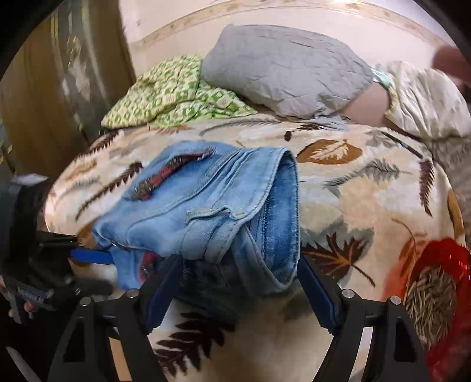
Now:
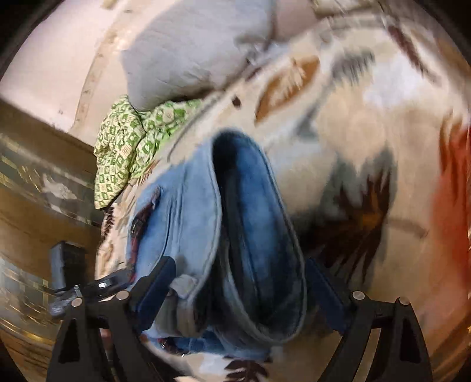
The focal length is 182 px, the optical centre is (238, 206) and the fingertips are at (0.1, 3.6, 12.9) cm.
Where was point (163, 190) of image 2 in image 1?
[215, 153]
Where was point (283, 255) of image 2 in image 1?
[288, 244]
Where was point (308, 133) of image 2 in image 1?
[333, 190]
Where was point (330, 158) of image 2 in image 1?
[339, 212]
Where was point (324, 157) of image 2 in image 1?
[336, 210]
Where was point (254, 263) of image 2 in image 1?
[266, 237]
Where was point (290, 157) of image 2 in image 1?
[318, 196]
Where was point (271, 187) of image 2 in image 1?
[295, 203]
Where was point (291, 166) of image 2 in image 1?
[316, 201]
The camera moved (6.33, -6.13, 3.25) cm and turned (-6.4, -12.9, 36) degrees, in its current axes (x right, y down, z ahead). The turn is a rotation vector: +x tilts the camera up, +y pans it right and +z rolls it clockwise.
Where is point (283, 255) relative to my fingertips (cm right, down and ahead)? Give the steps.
Same point in image 1: (288, 244)
Lens distortion: small
Corrected for the turn = (288, 244) rotated by (6.4, 12.9, -36) degrees = (341, 174)
Parallax in y = 174 - 255 = -81 px
Pixels from centre = 174 - 206 = -32 px
Depth = (focal length × move down - pixels from centre × move ahead) / parallax = (182 × (-6.13) - (-32) × 3.25) / (-81) = (-1115.66 - (-104)) / (-81) = -1011.66 / (-81) = 12.5 cm
Right of the camera ≈ 3.3 cm
Down from the camera ≈ 3.5 cm
From the fingertips = (right, down, depth) - fingertips = (3.3, 3.5, 12.5) - (0.1, 3.6, 12.9) = (3.2, -0.1, -0.4) cm
Between the fingers? maybe
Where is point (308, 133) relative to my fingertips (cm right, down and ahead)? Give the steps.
Same point in image 1: (333, 190)
Lens distortion: too large to triangulate
Depth ≈ 14.4 cm
Right of the camera ≈ 6.3 cm
Down from the camera ≈ -6.5 cm
From the fingertips = (right, down, depth) - fingertips = (6.3, -6.5, 14.4) - (0.1, 3.6, 12.9) = (6.2, -10.1, 1.5) cm
Between the fingers? no
